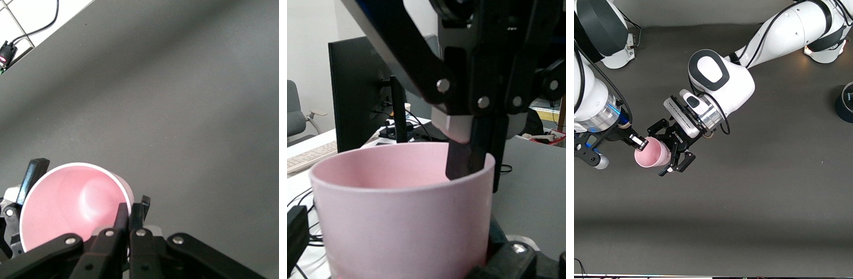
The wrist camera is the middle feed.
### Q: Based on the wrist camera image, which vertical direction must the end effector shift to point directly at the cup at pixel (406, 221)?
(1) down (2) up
2

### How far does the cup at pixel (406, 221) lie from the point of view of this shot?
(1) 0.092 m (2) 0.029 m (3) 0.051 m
1

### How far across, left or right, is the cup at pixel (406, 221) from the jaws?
Right: 0.010 m.

